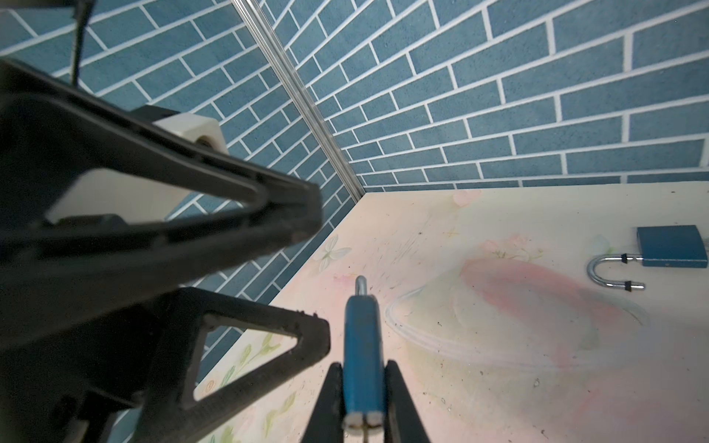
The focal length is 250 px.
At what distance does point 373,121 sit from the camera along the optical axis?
54.9 cm

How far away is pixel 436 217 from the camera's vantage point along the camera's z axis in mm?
481

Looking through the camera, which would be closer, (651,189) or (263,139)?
(651,189)

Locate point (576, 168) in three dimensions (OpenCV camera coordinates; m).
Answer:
(0.314, -0.088, 0.364)

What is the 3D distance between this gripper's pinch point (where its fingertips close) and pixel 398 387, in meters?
0.026

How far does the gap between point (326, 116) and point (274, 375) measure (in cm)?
63.5

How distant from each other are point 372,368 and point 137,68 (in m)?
0.624

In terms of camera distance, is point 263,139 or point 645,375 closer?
point 645,375

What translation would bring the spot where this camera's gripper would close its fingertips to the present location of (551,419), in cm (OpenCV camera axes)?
(16.3, 9.8, 11.6)

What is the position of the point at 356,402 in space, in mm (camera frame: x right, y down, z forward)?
(-1, 45, 71)

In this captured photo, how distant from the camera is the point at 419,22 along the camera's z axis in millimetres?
365

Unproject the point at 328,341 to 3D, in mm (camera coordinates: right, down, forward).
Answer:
(-13, 41, 100)

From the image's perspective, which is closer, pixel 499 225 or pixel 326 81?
pixel 499 225

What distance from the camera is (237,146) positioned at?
1.820ft

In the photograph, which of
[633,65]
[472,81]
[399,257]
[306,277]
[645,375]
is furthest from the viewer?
[306,277]

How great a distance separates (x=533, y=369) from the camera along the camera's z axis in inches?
9.51

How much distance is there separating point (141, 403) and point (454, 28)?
456 mm

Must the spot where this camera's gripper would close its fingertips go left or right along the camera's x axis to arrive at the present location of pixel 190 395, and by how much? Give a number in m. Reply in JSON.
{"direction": "left", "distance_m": 0.056}

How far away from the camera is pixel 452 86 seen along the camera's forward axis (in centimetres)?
39.7

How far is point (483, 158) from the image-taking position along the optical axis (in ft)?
1.465

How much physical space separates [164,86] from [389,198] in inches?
19.67

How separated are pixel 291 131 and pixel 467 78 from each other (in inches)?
16.61

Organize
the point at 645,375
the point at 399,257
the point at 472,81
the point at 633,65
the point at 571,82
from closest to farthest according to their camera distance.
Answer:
the point at 645,375 → the point at 633,65 → the point at 571,82 → the point at 472,81 → the point at 399,257

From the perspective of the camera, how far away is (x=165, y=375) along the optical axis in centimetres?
8.5

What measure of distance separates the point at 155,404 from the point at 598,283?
0.366 m

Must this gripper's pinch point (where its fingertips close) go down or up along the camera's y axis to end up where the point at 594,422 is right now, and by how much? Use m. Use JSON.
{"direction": "down", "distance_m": 0.091}

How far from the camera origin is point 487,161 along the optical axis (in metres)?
0.444
